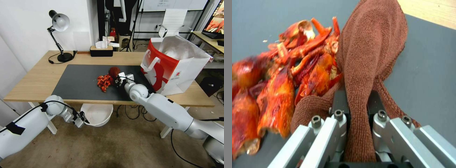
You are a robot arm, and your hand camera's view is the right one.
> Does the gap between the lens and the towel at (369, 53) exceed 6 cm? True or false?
True
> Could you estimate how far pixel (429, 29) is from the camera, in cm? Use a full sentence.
Pixel (429, 29) appears at a camera distance of 21.8 cm.
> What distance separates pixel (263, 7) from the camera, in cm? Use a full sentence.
Relative to the camera, pixel (263, 7) sits at a depth of 22.1 cm.
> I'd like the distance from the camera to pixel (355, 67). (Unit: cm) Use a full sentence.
From the lens, pixel (355, 67) is about 10.1 cm away.
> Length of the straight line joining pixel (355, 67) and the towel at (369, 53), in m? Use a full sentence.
Between pixel (355, 67) and the towel at (369, 53), the distance is 0.017 m.
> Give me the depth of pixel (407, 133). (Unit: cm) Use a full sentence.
The camera is separated from pixel (407, 133) by 6.6 cm.
